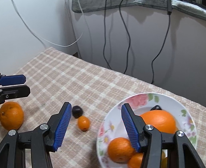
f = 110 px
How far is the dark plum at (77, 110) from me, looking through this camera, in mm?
Roughly 214 millimeters.
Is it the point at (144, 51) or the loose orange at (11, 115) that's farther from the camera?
It would be the point at (144, 51).
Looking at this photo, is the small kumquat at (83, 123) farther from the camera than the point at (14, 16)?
no
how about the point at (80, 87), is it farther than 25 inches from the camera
no
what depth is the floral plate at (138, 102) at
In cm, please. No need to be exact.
Around 20 centimeters.
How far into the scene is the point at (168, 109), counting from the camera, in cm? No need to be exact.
That's 19 centimeters.
